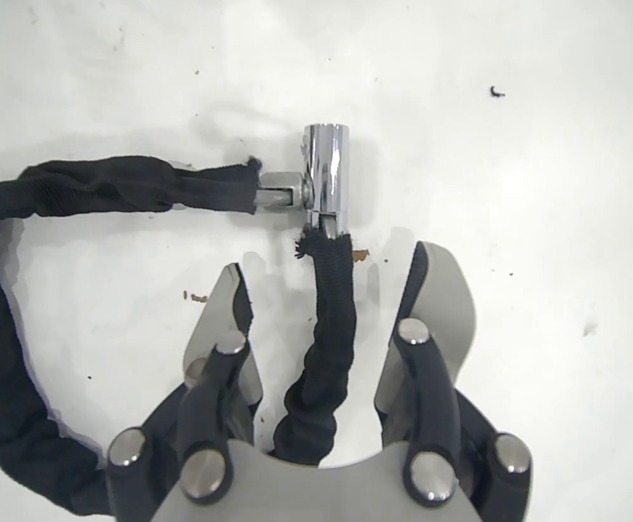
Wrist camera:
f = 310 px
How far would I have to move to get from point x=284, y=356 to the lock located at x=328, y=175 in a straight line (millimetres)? about 94 mm
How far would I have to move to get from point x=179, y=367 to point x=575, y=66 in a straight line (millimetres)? about 238 mm
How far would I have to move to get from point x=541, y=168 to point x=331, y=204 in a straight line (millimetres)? about 103 mm
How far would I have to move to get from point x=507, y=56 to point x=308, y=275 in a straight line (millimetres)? about 131 mm
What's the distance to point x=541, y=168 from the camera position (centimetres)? about 13.5 cm
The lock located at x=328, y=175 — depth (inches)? about 4.6 in
